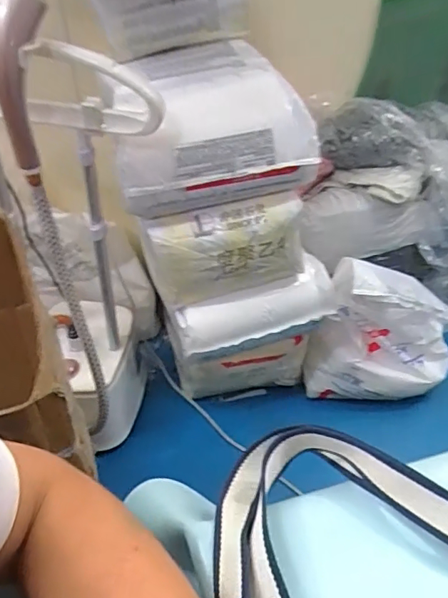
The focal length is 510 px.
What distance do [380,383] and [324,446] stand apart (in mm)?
915

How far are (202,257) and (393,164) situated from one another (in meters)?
0.562

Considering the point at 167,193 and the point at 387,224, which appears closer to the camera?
the point at 167,193

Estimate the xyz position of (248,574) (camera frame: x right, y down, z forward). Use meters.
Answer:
(0.016, 0.176, 0.327)

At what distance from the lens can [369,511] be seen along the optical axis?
379mm

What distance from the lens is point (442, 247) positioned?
137.6 centimetres

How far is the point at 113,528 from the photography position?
0.292 meters

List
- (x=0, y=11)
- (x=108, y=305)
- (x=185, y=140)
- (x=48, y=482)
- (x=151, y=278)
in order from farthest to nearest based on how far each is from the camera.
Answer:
(x=151, y=278) > (x=108, y=305) > (x=185, y=140) > (x=0, y=11) > (x=48, y=482)

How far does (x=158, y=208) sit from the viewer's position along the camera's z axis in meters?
0.923

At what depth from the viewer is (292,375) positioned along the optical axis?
4.317 feet

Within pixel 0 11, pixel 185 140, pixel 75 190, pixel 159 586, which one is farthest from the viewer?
pixel 75 190

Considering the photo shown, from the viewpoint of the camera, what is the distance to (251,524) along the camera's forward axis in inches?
13.98

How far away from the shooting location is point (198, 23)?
922mm

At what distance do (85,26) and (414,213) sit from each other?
2.953 feet

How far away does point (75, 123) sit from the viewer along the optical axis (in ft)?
2.556

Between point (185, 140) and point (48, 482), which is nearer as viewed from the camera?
point (48, 482)

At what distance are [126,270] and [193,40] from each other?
0.636 meters

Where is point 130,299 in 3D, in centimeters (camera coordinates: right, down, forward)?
(-24.5, 0.1, 133.0)

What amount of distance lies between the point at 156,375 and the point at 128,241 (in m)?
0.380

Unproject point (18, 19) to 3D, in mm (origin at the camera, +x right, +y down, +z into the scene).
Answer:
(-273, -372, 675)

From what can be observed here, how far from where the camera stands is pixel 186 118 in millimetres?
852

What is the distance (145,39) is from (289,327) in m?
0.646

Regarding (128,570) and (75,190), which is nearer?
(128,570)
